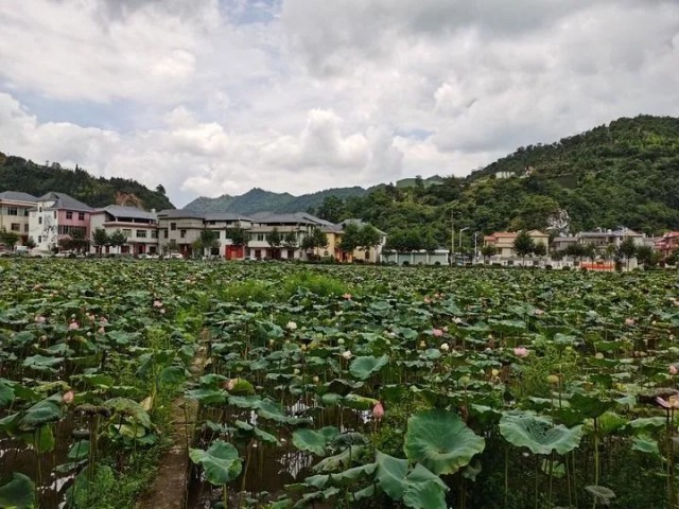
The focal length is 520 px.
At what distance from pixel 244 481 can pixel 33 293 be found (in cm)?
833

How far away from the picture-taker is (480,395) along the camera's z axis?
3.48 metres

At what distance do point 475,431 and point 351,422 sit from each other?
74.8 inches

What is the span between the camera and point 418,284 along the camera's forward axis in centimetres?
1585

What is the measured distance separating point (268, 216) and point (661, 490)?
62.8 m

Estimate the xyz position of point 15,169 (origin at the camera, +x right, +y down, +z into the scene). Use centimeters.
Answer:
(-4821, -1270, 7700)

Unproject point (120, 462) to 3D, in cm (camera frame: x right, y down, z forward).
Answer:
(-157, 149, 370)

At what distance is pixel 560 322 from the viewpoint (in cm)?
795

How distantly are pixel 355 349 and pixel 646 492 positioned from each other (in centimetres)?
314

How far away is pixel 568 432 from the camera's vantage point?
2738 mm

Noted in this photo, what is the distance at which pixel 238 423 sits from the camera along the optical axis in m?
3.25

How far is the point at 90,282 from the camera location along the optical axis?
13453 mm

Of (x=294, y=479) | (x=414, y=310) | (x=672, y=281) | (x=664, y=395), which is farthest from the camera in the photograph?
(x=672, y=281)

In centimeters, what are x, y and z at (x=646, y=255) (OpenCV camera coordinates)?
(2551, 4, 4300)

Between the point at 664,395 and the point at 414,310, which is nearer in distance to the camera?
the point at 664,395

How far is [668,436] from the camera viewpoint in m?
2.71

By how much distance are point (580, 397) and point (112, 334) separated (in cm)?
506

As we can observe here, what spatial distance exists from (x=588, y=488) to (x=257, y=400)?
87.9 inches

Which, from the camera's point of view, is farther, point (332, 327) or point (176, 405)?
point (332, 327)

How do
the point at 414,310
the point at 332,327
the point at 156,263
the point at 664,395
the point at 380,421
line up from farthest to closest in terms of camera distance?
the point at 156,263 > the point at 414,310 > the point at 332,327 > the point at 380,421 > the point at 664,395

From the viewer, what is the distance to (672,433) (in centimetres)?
326

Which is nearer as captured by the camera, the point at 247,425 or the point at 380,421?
the point at 247,425

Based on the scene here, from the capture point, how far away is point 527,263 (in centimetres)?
5825
